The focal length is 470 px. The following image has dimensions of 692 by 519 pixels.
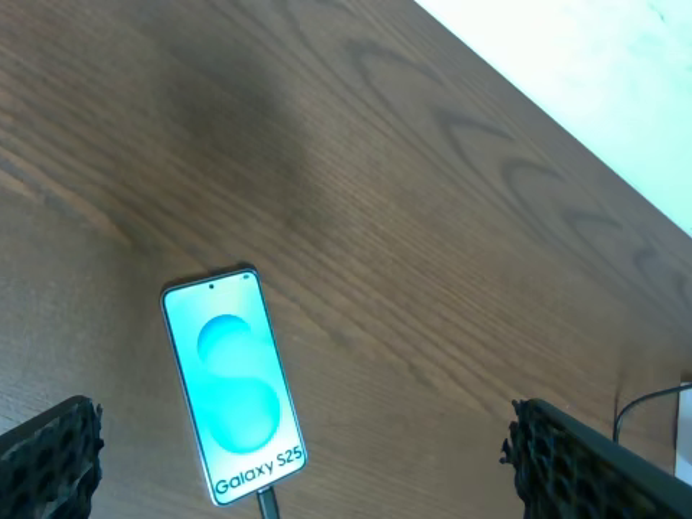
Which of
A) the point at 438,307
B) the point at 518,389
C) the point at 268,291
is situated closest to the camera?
the point at 268,291

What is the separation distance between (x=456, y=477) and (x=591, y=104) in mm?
422

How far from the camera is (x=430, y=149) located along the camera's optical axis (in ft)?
1.494

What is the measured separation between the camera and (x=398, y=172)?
0.429m

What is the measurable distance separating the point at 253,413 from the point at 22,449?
25.7 cm

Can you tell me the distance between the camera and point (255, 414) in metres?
0.315

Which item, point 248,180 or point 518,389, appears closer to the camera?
point 248,180

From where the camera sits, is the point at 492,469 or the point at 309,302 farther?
the point at 492,469

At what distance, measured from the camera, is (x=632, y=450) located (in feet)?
1.782

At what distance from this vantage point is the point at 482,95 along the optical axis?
1.673 feet

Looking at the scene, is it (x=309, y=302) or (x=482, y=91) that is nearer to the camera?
(x=309, y=302)

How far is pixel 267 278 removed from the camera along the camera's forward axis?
0.345m

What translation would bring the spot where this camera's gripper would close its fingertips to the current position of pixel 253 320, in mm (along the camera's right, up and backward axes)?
(-56, -9, -229)

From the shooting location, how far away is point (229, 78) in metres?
0.355

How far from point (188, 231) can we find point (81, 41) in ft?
0.481

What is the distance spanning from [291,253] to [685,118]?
0.460 metres

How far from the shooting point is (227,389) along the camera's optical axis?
0.307 meters

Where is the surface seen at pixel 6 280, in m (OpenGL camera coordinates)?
(-0.199, -0.012, -0.256)

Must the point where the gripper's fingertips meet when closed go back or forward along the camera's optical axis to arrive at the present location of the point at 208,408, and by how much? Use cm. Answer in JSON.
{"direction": "forward", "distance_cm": 20.4}

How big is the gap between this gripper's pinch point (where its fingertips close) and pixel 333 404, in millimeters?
273

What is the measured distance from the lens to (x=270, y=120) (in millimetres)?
367

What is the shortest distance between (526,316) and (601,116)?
25.2 cm

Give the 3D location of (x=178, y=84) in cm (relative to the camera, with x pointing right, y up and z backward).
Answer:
(-12.3, 12.8, -33.2)

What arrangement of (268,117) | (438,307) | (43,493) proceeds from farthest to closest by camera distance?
1. (438,307)
2. (268,117)
3. (43,493)

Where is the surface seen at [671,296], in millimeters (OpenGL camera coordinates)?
(418, -48, -641)

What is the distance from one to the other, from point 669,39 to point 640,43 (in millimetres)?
22

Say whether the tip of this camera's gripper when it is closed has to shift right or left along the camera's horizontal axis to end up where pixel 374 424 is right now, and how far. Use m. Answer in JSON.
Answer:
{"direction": "right", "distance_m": 0.031}
